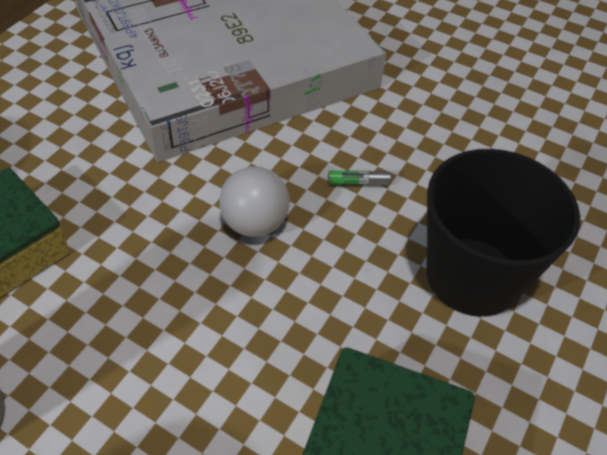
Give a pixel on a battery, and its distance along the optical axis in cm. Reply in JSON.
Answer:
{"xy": [359, 178], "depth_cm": 50.1}

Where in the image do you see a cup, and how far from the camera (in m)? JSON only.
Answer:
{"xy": [496, 224], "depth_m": 0.464}

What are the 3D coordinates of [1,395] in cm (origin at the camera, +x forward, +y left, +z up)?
(39.2, 17.0, -9.4)

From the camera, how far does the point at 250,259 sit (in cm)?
46.5

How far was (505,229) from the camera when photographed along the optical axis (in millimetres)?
462

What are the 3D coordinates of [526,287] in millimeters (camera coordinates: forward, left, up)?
(416, -131, -35)

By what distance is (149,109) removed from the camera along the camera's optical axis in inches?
19.50

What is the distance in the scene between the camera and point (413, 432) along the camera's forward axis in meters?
0.356

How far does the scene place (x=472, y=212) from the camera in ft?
1.514

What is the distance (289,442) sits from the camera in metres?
0.391

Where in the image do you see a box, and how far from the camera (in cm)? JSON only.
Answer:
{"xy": [223, 40], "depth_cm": 54.7}

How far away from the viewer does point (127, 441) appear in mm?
387

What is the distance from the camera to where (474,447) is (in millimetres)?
395
